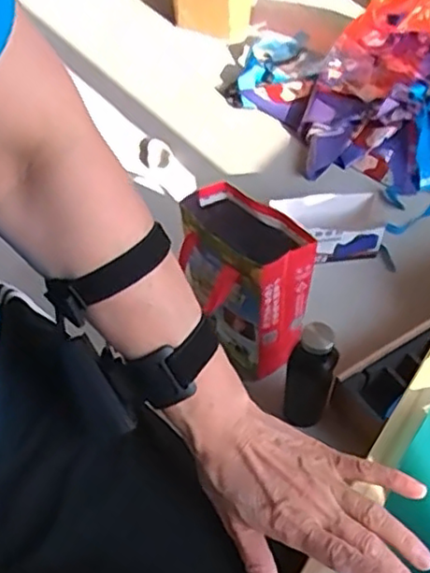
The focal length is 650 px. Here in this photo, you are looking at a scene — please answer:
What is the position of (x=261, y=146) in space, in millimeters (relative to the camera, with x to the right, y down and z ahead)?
(107, -314, 1537)

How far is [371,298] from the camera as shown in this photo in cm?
127.4

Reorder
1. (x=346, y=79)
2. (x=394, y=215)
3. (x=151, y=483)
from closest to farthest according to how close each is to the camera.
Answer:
(x=151, y=483) < (x=394, y=215) < (x=346, y=79)

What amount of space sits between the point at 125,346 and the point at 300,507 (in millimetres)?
147

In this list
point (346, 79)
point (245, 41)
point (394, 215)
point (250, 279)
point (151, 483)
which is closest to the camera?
point (151, 483)

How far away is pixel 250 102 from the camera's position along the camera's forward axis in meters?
1.595

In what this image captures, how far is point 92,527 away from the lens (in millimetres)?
418

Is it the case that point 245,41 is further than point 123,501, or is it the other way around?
point 245,41

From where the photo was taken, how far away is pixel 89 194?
0.349 meters

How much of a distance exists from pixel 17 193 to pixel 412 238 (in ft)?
3.500

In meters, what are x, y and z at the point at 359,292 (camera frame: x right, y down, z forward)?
(0.286, 0.012, 1.290)

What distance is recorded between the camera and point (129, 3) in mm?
1908

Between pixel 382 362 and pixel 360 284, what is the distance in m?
0.270

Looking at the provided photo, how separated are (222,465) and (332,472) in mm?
73

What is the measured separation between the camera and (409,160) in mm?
1419

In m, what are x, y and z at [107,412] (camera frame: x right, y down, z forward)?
(-0.068, 0.080, 0.413)

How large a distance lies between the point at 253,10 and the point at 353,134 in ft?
1.972

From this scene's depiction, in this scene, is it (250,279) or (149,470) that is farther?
(250,279)

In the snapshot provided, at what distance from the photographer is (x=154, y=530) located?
1.368ft

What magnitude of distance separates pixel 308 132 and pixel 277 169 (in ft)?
0.398

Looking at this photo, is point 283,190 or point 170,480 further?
point 283,190

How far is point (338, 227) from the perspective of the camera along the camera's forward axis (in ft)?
4.051

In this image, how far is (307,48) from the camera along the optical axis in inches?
69.10
